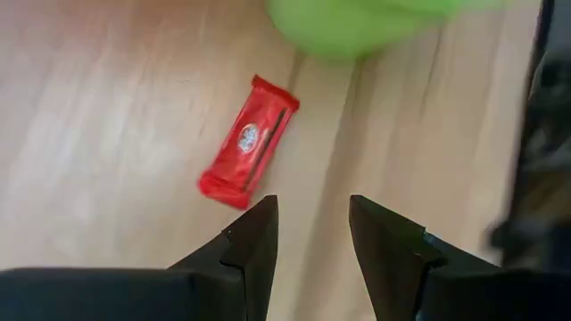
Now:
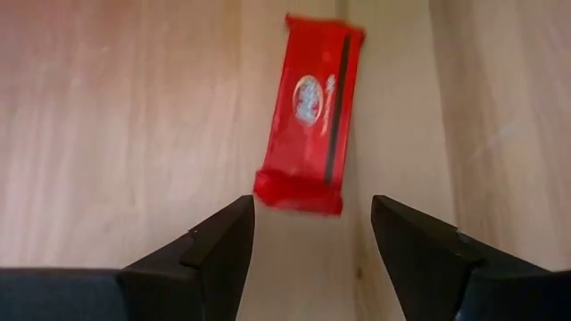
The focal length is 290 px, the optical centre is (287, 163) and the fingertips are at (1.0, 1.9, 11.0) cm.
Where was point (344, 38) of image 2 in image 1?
[283, 108]
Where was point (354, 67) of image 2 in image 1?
[283, 127]
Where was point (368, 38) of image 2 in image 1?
[299, 110]
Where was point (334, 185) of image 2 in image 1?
[247, 191]
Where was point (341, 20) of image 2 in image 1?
[288, 91]
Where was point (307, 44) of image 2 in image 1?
[260, 101]
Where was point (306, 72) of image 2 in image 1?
[252, 121]
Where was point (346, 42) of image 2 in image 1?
[283, 111]
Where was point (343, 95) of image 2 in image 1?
[270, 142]
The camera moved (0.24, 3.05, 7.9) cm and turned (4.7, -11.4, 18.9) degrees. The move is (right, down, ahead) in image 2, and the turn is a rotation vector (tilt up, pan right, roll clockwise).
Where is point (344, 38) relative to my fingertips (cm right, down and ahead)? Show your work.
In image 1: (283, 108)
Lens distortion: small
Without the rotation = (283, 108) rotated by (-4.7, 11.4, -18.9) degrees = (326, 126)
Parallax in y = 126 - 38 = 88 px
Pixels from centre = 126 - 163 = -37 px
Depth = (focal length * move down - pixels from centre * move ahead) / parallax = (290 * 3.05 - (-37) * 7.9) / 88 = (884.5 - (-292.3)) / 88 = 1176.8 / 88 = 13.4 cm
Right of the camera = (x - centre x) * depth / focal length = (344 - 287) * 13.4 / 290 = 2.6 cm
Down from the camera = (y - centre y) * depth / focal length = (38 - 163) * 13.4 / 290 = -5.8 cm
From the fingertips = (right, down, depth) - fingertips = (2.6, -5.8, 13.4) - (1.0, 1.9, 11.0) = (1.6, -7.7, 2.4) cm
Between the fingers? no
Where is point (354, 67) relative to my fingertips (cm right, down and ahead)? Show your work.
In image 1: (283, 127)
Lens distortion: small
Without the rotation = (283, 127) rotated by (-4.7, 11.4, -18.9) degrees = (332, 144)
Parallax in y = 144 - 67 = 77 px
Pixels from centre = 144 - 163 = -19 px
Depth = (focal length * move down - pixels from centre * move ahead) / parallax = (290 * 3.05 - (-19) * 7.9) / 77 = (884.5 - (-150.1)) / 77 = 1034.6 / 77 = 13.4 cm
Right of the camera = (x - centre x) * depth / focal length = (354 - 287) * 13.4 / 290 = 3.1 cm
Down from the camera = (y - centre y) * depth / focal length = (67 - 163) * 13.4 / 290 = -4.4 cm
From the fingertips = (right, down, depth) - fingertips = (3.1, -4.4, 13.4) - (1.0, 1.9, 11.0) = (2.1, -6.3, 2.4) cm
Between the fingers? no
